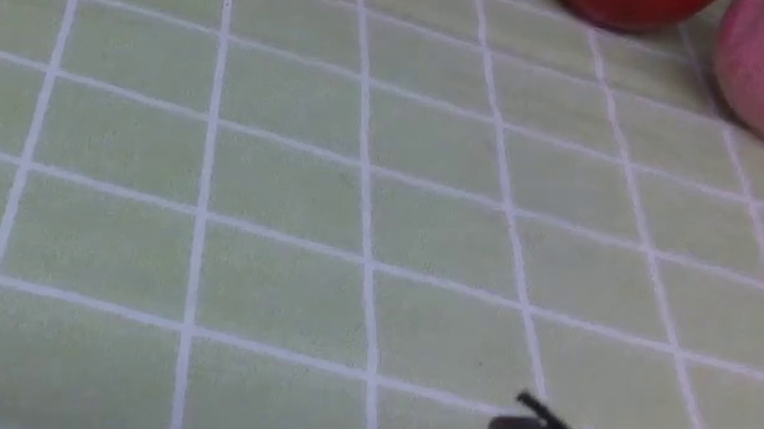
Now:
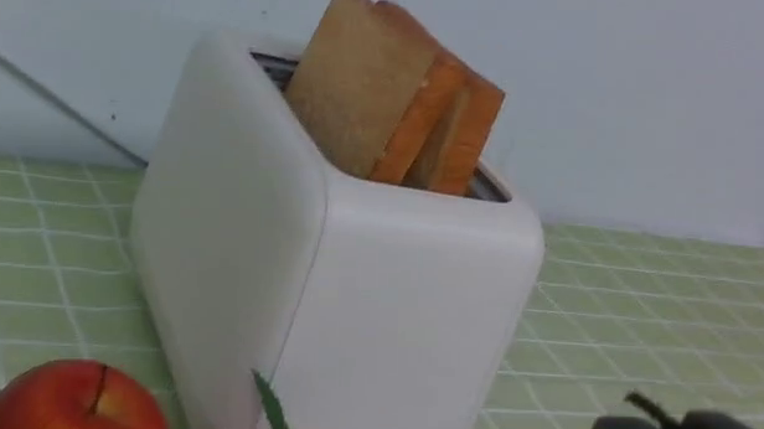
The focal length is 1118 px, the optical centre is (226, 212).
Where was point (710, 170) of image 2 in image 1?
out of view
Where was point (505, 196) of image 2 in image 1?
out of view
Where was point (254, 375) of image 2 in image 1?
out of view
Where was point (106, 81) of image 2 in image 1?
out of view
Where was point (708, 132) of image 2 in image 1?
out of view
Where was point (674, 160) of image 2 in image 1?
out of view
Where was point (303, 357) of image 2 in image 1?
out of view
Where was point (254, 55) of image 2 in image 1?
out of view
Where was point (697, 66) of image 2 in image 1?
out of view
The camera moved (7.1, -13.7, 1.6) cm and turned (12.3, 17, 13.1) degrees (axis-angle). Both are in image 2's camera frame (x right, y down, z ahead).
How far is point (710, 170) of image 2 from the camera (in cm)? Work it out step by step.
In image 1: out of view, so can't triangulate
Estimated depth: about 103.0 cm
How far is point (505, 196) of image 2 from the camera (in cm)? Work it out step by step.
In image 1: out of view, so can't triangulate
Estimated depth: about 52.5 cm
